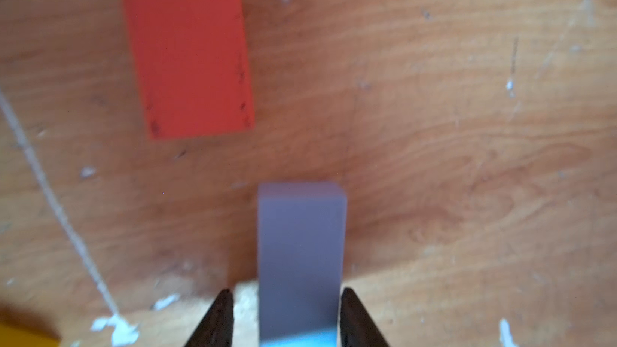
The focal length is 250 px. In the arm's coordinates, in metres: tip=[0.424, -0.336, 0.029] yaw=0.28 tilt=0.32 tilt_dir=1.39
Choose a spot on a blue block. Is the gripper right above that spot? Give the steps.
Blue block: at (300, 253)
Spot straight below the gripper: (286, 301)
Error right in the image: about 0.002 m
Error up in the image: about 0.026 m
Image right, in the arm's axes = (cos(yaw), sin(yaw)) = (cos(0.28), sin(0.28)) = (0.961, 0.276)
Image up, in the arm's axes = (-sin(yaw), cos(yaw)) = (-0.276, 0.961)
Move = error right * image right + error up * image up = 0.002 * (0.961, 0.276) + 0.026 * (-0.276, 0.961) = (-0.005, 0.026) m
New position = tip + move = (0.424, -0.336) + (-0.005, 0.026) = (0.419, -0.310) m
Distance to move = sqrt((-0.005)^2 + 0.026^2) = 0.026 m
Lined up (within 0.02 m)? 0.026 >= 0.02, so no
